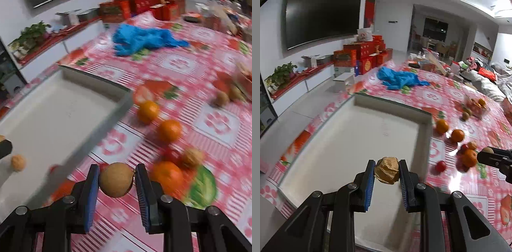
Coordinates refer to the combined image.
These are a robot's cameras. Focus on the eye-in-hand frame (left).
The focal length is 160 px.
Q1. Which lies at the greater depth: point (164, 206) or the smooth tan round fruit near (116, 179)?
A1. The smooth tan round fruit near (116, 179), it's more distant.

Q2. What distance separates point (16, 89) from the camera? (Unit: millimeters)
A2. Its depth is about 1256 mm.

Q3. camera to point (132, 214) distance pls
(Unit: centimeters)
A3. Point (132, 214) sits about 16.9 cm away.

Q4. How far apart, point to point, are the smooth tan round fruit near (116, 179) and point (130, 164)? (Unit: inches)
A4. They're about 4.3 in apart.

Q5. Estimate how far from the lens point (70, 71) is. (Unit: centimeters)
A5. Depth: 32.9 cm.

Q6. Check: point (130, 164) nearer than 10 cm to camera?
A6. No

